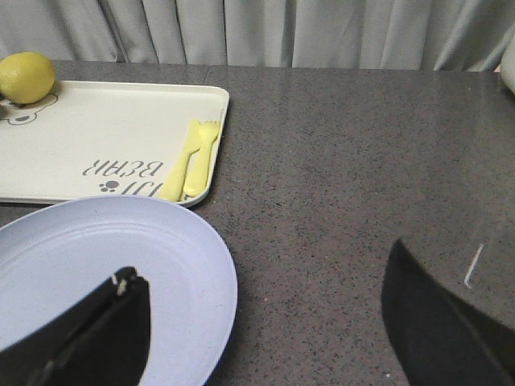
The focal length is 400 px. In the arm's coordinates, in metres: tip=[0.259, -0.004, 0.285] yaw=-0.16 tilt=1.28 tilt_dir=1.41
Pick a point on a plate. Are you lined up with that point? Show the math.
Plate: at (61, 249)
Going straight down, the gripper lands: below the image
Gap right in the image ≈ -0.177 m
Gap up in the image ≈ 0.171 m
Image right, in the arm's axes = (cos(yaw), sin(yaw)) = (cos(-0.16), sin(-0.16)) = (0.987, -0.159)
Image up, in the arm's axes = (-sin(yaw), cos(yaw)) = (0.159, 0.987)
Move = gap right × image right + gap up × image up = -0.177 × (0.987, -0.159) + 0.171 × (0.159, 0.987) = (-0.148, 0.197) m
New position = tip + move = (0.259, -0.004) + (-0.148, 0.197) = (0.111, 0.193) m
Length of the move = √((-0.148)² + 0.197²) = 0.246 m
Lined up (within 0.02 m)? 0.246 ≥ 0.02, so no
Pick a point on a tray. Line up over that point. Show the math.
Tray: at (95, 138)
Going straight down, the gripper lands: below the image
Gap right in the image ≈ -0.206 m
Gap up in the image ≈ 0.355 m
Image right, in the arm's axes = (cos(yaw), sin(yaw)) = (cos(-0.16), sin(-0.16)) = (0.987, -0.159)
Image up, in the arm's axes = (-sin(yaw), cos(yaw)) = (0.159, 0.987)
Move = gap right × image right + gap up × image up = -0.206 × (0.987, -0.159) + 0.355 × (0.159, 0.987) = (-0.147, 0.383) m
New position = tip + move = (0.259, -0.004) + (-0.147, 0.383) = (0.112, 0.379) m
Length of the move = √((-0.147)² + 0.383²) = 0.410 m
Lined up already (within 0.02 m)? 0.410 ≥ 0.02, so no
